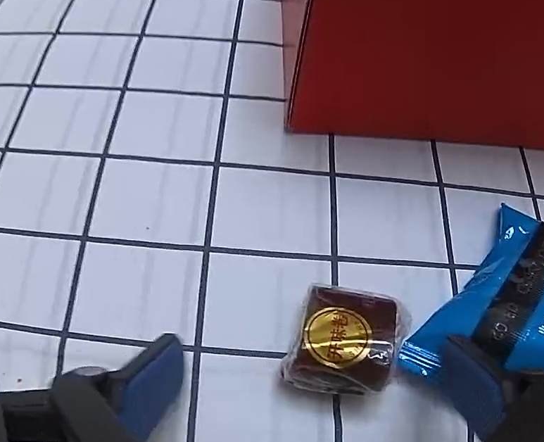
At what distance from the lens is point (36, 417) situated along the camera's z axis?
0.293ft

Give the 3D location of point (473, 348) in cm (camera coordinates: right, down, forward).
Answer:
(5.2, 3.3, 12.8)

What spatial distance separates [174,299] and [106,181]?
58 mm

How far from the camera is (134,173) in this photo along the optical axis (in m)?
0.206

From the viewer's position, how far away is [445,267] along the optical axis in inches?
7.75

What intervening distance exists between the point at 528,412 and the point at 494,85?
5.94 inches

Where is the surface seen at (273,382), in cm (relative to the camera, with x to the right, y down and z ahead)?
(0.0, 5.3, 16.9)

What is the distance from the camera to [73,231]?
0.624 ft

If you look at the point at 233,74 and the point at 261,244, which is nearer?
the point at 261,244

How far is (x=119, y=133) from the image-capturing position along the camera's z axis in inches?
8.48

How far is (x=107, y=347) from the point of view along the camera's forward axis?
0.170 meters

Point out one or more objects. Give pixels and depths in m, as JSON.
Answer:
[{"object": "gold seal", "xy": [340, 348], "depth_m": 0.149}, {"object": "checked tablecloth", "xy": [72, 113], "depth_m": 0.219}, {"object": "blue biscuit packet", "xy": [536, 305], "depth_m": 0.158}]

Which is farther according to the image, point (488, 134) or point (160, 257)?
point (488, 134)

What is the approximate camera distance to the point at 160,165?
0.685ft

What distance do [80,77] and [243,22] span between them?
0.087 metres

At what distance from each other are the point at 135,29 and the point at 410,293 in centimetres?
18.2

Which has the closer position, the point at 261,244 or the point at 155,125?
the point at 261,244

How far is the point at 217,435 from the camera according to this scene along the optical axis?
6.26 inches
